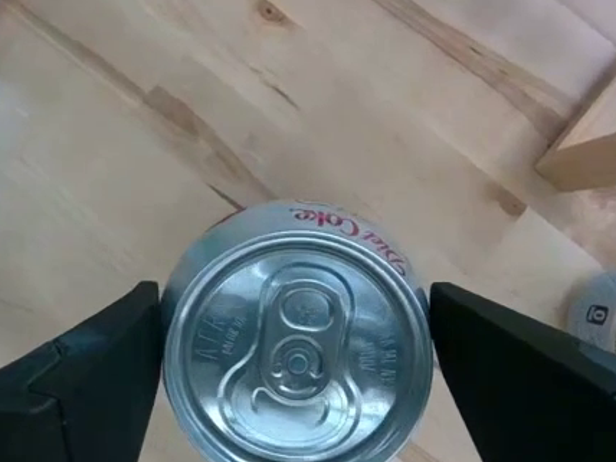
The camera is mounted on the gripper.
(1) Estimate depth: the silver-topped Diet Coke can @ (x=298, y=353). I need it in inches. A rough figure will do. Don't use digits.
Solution: Four inches.
(2) Depth check: is the spot at (x=127, y=226) in front of the spot at (x=590, y=416) from the camera's point of view? Answer yes or no.
Solution: No.
(3) Work out how far the spot at (x=209, y=5) is from the spot at (x=331, y=436). I need it in inches. A rough figure will do. Don't use digits.
Solution: Eight inches.
(4) Which is nearer to the camera, would you say: the spot at (x=331, y=436) or the spot at (x=399, y=147)?
Solution: The spot at (x=331, y=436).
(5) Less than 10 inches between the lens and the spot at (x=75, y=258)? Answer yes or no.
Solution: Yes.
